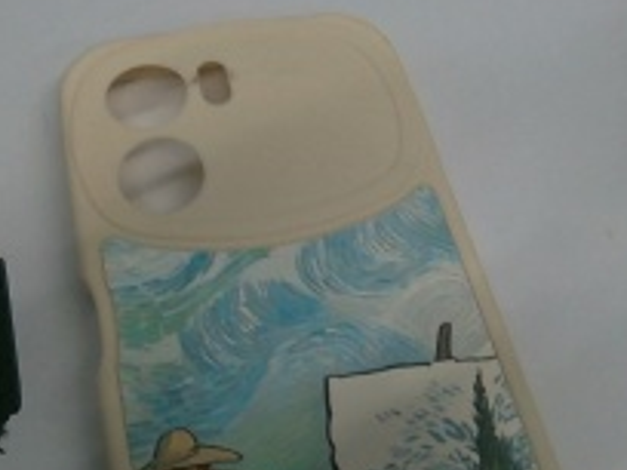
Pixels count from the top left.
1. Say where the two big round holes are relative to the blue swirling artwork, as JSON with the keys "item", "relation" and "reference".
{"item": "two big round holes", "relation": "above", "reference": "blue swirling artwork"}
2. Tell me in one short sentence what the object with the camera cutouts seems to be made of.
It seems to be made of a soft plastic or silicone-like material.
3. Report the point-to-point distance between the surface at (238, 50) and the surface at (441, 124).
~5 cm
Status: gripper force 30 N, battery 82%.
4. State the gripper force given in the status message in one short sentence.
The gripper force is 30 N.
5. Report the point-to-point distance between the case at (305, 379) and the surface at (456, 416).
My estimate is 3 cm.
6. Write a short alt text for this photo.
Phone case with painterly swirl artwork
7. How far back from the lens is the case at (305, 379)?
Roughly 13 cm.
